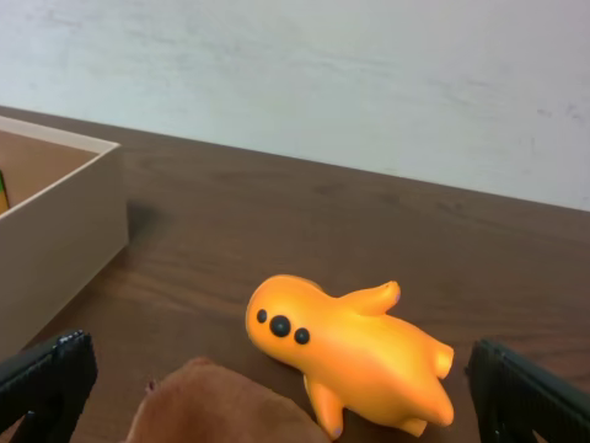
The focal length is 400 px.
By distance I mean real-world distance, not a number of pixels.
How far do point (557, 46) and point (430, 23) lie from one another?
0.16 m

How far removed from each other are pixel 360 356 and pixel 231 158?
1.349 feet

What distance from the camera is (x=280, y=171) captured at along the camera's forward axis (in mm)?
573

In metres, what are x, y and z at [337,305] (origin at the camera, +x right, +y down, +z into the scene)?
(0.028, 0.055, 0.264)

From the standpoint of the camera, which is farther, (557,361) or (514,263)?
(514,263)

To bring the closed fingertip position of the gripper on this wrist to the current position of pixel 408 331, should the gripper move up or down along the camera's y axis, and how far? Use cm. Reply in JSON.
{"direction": "down", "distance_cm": 3.5}

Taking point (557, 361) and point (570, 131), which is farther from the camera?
point (570, 131)

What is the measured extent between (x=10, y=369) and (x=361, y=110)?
1.821 ft

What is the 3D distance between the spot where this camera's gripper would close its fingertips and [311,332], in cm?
16.4

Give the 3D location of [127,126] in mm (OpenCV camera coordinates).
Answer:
(-267, -152, 621)

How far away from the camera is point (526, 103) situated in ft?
1.79

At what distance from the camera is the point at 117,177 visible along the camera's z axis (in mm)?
334

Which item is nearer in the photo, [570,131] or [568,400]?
[568,400]

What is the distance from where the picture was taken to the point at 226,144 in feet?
2.04

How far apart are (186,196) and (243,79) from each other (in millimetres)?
202

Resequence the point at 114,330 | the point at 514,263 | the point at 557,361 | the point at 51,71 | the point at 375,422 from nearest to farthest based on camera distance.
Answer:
the point at 375,422 → the point at 114,330 → the point at 557,361 → the point at 514,263 → the point at 51,71

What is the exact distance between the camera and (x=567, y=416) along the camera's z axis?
0.07 metres

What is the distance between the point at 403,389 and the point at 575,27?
0.51m

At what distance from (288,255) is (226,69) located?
0.998 ft

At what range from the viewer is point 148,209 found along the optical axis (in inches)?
17.44

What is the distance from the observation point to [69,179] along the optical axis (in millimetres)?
269

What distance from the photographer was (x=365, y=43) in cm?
52.6

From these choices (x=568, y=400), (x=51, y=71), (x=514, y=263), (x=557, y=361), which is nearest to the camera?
(x=568, y=400)

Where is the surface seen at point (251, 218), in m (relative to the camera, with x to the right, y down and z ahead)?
(-0.051, -0.004, 0.458)

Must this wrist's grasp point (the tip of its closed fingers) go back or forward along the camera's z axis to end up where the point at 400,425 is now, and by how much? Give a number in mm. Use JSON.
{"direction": "forward", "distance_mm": 161}

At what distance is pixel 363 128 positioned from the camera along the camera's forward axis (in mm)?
587

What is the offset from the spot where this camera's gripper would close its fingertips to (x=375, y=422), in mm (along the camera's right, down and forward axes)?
(56, 95, 163)
